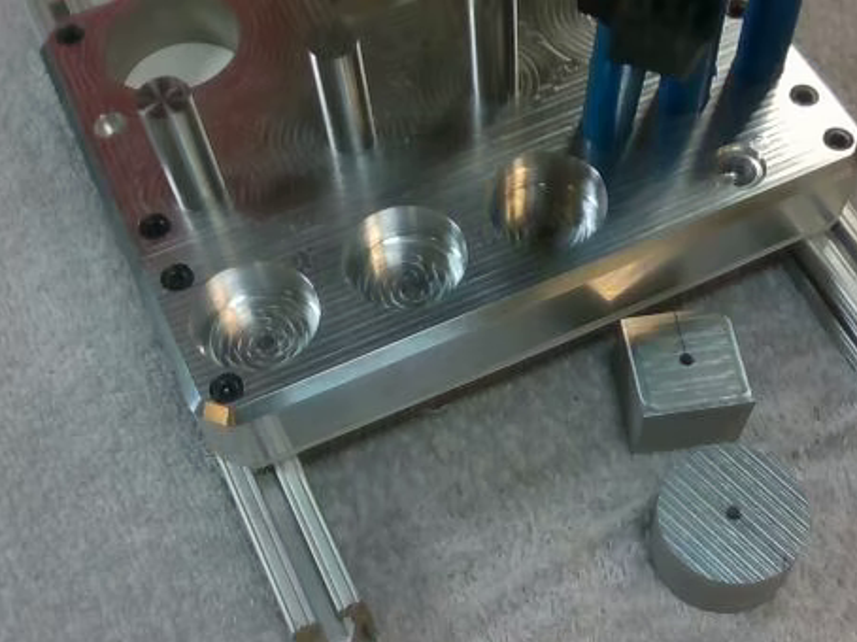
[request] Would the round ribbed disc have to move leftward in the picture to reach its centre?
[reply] yes
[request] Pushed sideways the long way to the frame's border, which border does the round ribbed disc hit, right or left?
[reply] left
